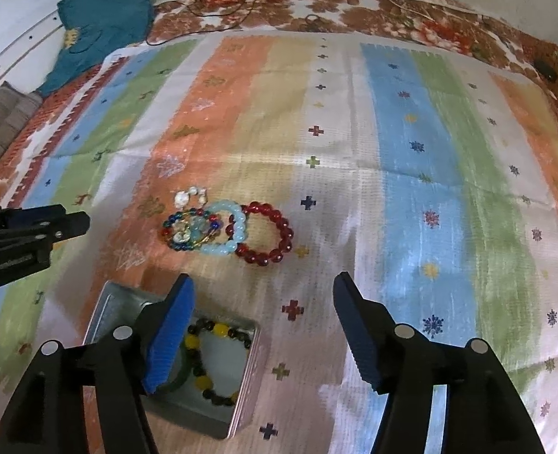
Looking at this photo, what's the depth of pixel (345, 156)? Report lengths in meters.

Pixel (345, 156) sits 0.318 meters from the camera.

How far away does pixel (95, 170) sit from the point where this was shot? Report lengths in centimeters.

Along the camera's viewing axis, pixel (95, 170) is 34.9 centimeters out.

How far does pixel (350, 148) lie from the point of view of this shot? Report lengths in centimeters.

The camera is separated from pixel (350, 148) by 32.4 centimeters.

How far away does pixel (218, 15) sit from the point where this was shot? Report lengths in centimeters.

The estimated depth of pixel (218, 15) from the camera is 60.0 centimeters.

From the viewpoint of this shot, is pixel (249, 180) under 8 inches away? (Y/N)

N

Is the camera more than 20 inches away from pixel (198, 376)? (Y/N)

N

